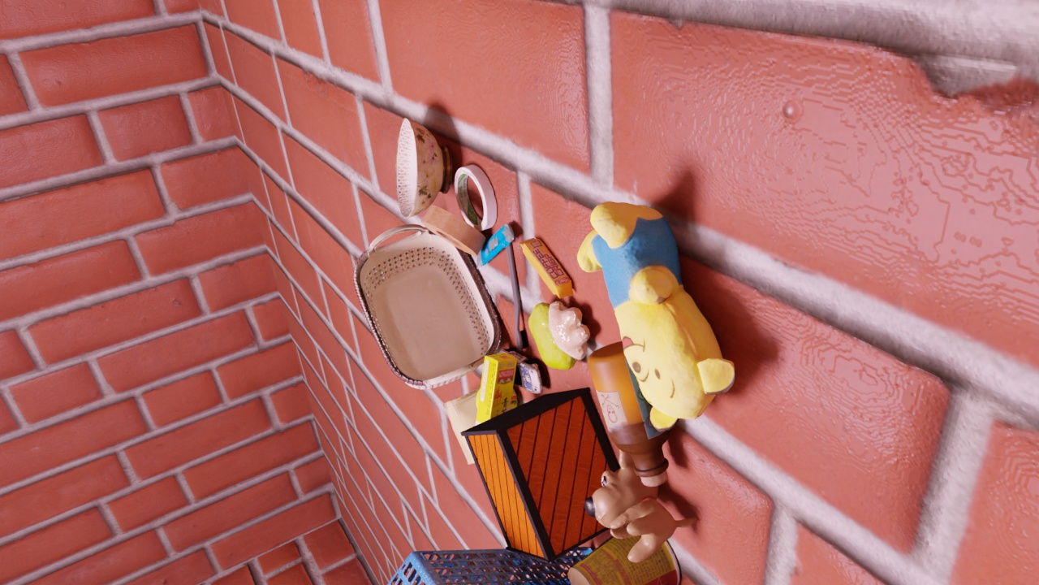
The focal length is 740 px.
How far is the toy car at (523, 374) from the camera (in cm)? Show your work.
Endpoints: (504, 350), (541, 392)
Actual size: about 8.2 cm
Size in pixels = sqrt((541 - 504)^2 + (392 - 350)^2) = 56 px
Depth = focal length * actual size / size in pixels = 740 * 8.2 / 56 = 108.4 cm
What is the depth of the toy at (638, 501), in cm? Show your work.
Endpoints: (619, 453), (695, 522)
Actual size: about 11.9 cm
Size in pixels = sqrt((695 - 619)^2 + (522 - 453)^2) = 103 px
Depth = focal length * actual size / size in pixels = 740 * 11.9 / 103 = 85.5 cm
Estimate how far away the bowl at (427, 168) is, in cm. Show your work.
Endpoints: (408, 118), (408, 218)
Actual size: about 14.5 cm
Size in pixels = 218 - 118 = 100 px
Depth = focal length * actual size / size in pixels = 740 * 14.5 / 100 = 107.3 cm
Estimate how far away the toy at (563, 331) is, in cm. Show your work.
Endpoints: (559, 300), (559, 369)
Actual size: about 8.6 cm
Size in pixels = 369 - 300 = 69 px
Depth = focal length * actual size / size in pixels = 740 * 8.6 / 69 = 92.2 cm
